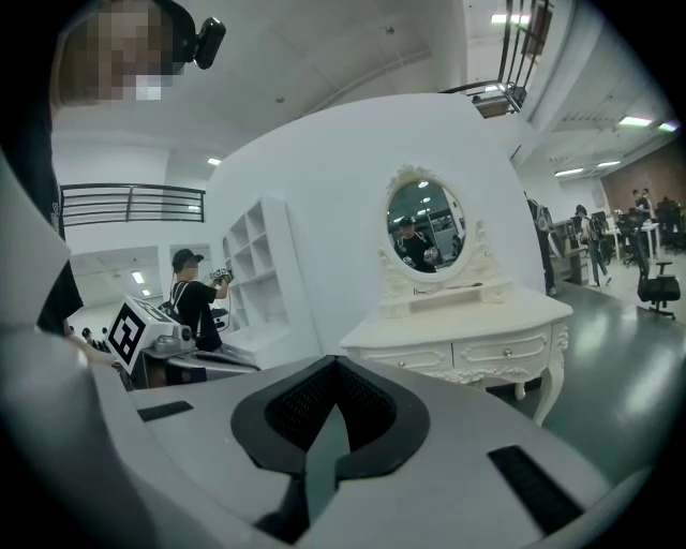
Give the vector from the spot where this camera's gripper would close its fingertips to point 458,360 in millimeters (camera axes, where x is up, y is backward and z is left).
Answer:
(-278, -395, -447)

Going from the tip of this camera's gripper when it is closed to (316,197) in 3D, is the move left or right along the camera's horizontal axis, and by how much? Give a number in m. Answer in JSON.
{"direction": "left", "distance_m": 0.201}

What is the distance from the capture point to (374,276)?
1045mm

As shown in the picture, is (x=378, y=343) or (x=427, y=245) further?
(x=427, y=245)

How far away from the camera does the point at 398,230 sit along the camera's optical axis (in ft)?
3.105

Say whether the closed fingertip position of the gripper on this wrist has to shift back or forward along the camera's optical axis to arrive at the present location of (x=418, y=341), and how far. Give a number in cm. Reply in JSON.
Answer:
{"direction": "forward", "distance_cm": 45.1}

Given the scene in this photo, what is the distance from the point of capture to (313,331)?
1321mm

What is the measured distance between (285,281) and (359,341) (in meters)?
0.777

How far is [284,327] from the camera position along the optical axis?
1.278m

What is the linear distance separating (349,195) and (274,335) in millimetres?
1150

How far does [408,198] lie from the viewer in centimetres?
89.2

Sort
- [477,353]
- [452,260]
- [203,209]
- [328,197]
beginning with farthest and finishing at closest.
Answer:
[203,209] → [328,197] → [452,260] → [477,353]

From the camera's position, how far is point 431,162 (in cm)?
77.6

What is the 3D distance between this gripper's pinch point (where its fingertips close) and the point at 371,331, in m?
0.723

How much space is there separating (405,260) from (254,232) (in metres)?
1.244

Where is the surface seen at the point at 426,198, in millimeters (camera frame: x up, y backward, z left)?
(445, -847, -489)

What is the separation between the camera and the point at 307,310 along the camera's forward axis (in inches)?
52.22

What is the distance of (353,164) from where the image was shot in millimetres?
1021

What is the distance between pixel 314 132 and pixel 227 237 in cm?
134.7

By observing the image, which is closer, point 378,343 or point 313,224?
point 378,343

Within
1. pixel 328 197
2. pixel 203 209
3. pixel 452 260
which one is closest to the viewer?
pixel 452 260

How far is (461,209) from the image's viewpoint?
2.466ft

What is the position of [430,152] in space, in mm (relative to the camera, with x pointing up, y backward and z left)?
(726, -768, -521)

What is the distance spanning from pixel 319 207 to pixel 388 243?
61.5 centimetres

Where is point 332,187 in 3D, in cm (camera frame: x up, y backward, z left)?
(65.0, -112.4, 7.7)

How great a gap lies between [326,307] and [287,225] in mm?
778
